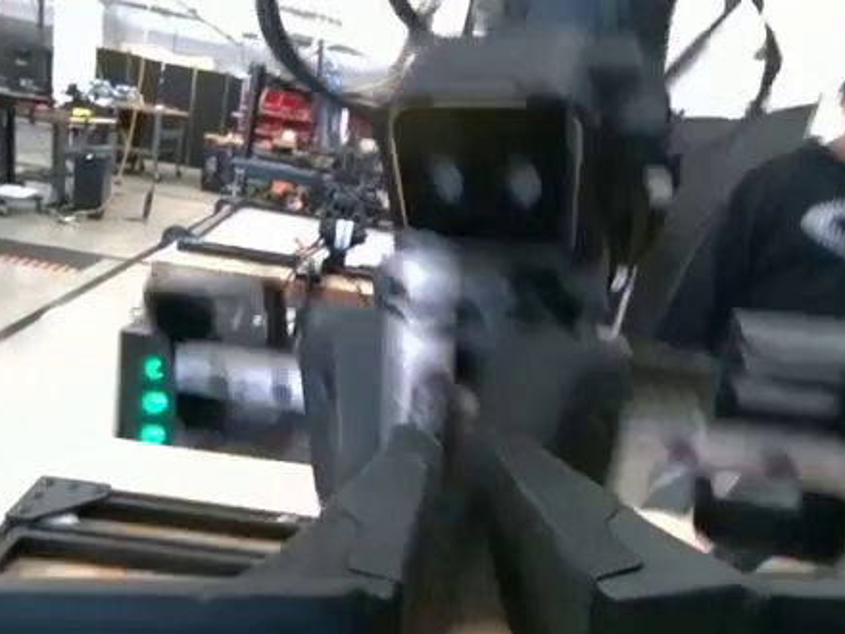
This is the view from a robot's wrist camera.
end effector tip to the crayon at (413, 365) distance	0.03 meters
